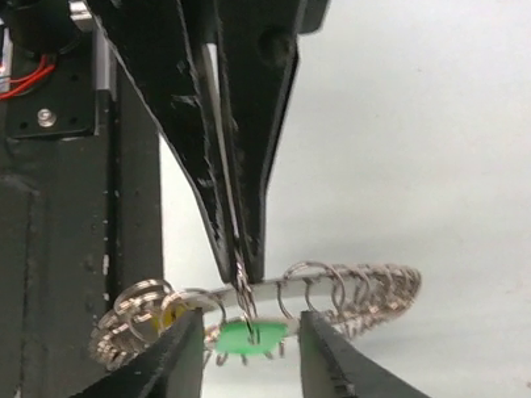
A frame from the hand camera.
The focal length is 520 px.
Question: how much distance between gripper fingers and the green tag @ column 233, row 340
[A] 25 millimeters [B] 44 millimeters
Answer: [A]

